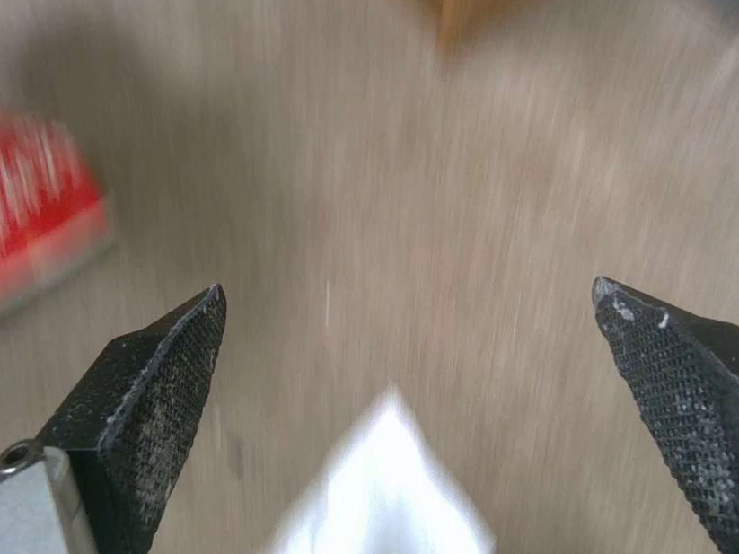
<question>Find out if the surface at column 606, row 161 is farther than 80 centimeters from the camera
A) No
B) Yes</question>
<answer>A</answer>
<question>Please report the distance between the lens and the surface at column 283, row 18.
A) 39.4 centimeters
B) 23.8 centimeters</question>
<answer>A</answer>
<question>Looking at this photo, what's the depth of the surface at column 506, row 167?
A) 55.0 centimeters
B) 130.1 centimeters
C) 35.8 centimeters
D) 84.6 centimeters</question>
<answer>C</answer>
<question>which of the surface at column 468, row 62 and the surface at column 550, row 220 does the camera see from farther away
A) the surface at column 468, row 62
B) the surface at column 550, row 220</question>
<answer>A</answer>
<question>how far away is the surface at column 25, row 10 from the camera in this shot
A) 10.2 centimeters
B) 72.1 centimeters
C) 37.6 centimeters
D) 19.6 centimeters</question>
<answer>C</answer>
